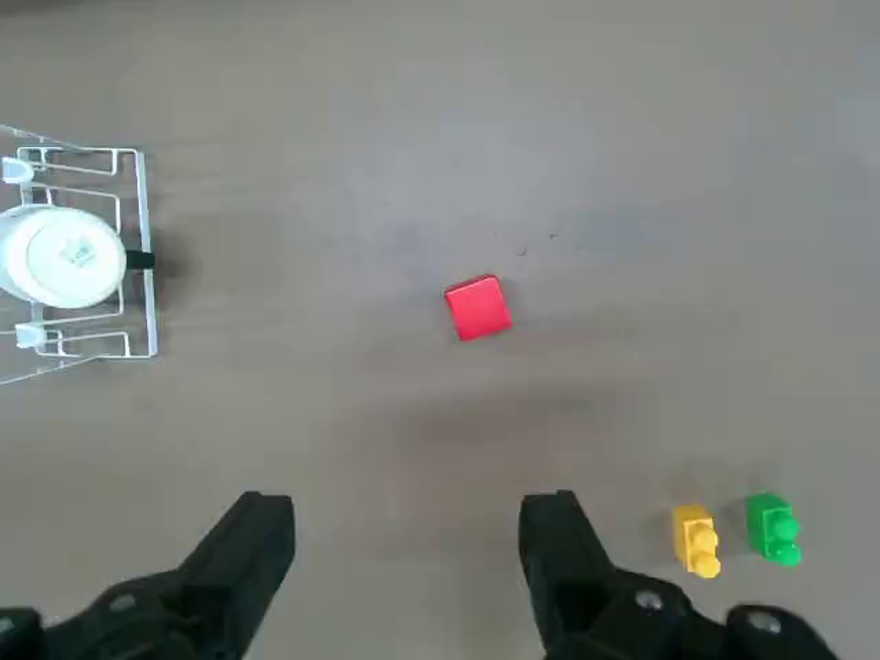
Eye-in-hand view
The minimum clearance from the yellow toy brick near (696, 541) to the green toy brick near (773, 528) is 4.6 centimeters.
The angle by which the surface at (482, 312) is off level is 3 deg.
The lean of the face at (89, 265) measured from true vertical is 46 deg.
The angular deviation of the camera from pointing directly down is 8 deg.
